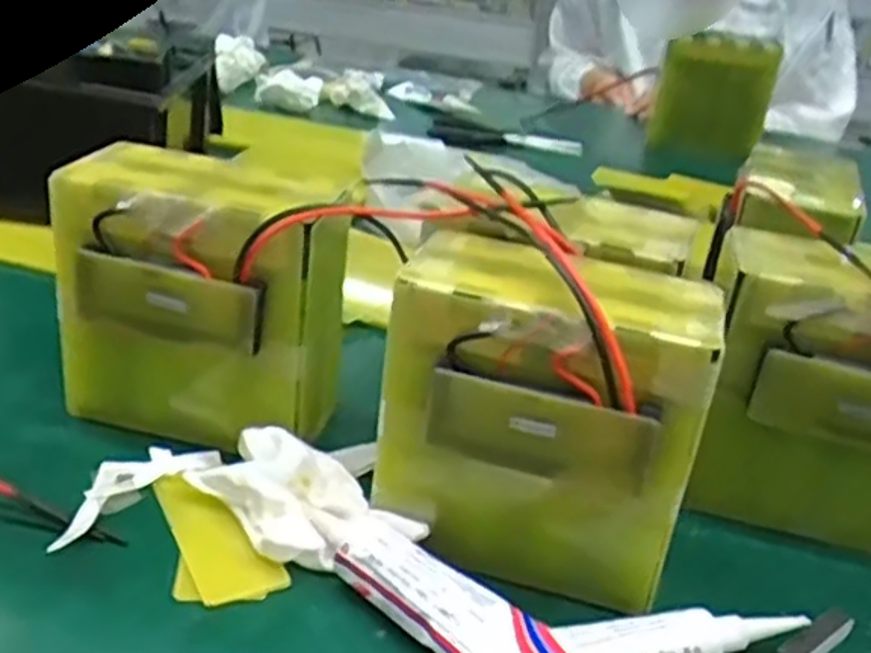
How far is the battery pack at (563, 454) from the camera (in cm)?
43.2
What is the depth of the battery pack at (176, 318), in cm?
49.5
